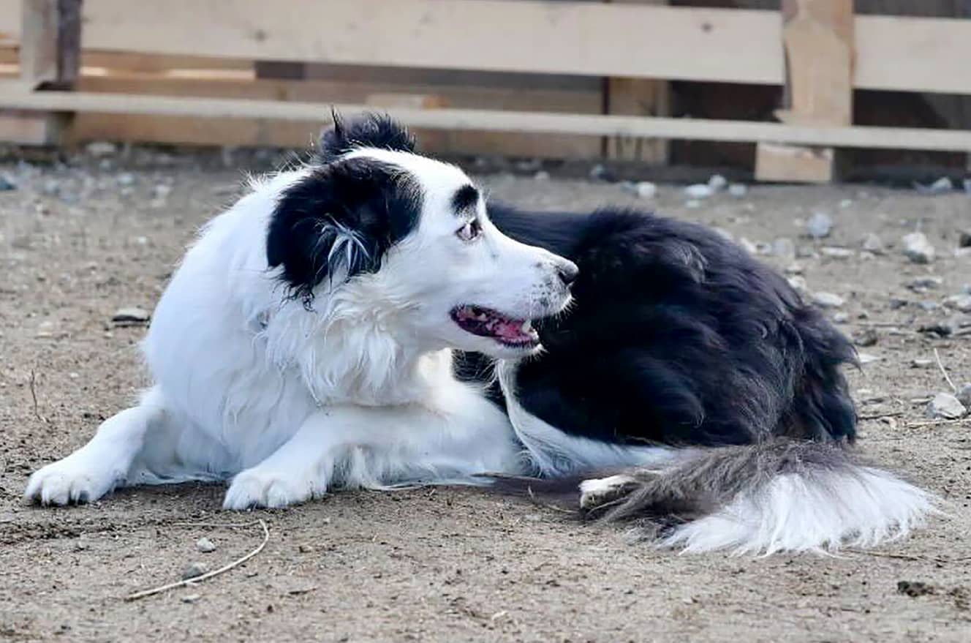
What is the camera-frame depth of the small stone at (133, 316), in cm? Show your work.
Edges: (111, 317), (150, 315)
Actual size parallel to the image plane ≈ 16.3 cm
Size in pixels = √((150 − 111)² + (317 − 315)²) = 39 px
Focal length ≈ 1450 px
Depth = focal length × actual size ÷ size in pixels = 1450 × 16.3 ÷ 39 = 606.0 cm
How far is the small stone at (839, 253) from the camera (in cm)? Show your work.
Edges: (820, 251), (854, 253)
Actual size parallel to the image plane ≈ 17.1 cm
Size in pixels = √((854 − 820)² + (253 − 251)²) = 34 px
Depth = focal length × actual size ÷ size in pixels = 1450 × 17.1 ÷ 34 = 729.3 cm
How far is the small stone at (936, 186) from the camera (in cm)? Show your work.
Edges: (914, 188), (953, 183)
Actual size parallel to the image plane ≈ 24.2 cm
Size in pixels = √((953 − 914)² + (188 − 183)²) = 39 px
Depth = focal length × actual size ÷ size in pixels = 1450 × 24.2 ÷ 39 = 899.7 cm
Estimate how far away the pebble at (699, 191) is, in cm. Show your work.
Edges: (683, 192), (714, 192)
Actual size parallel to the image plane ≈ 18.6 cm
Size in pixels = 714 − 683 = 31 px
Depth = focal length × actual size ÷ size in pixels = 1450 × 18.6 ÷ 31 = 870.0 cm
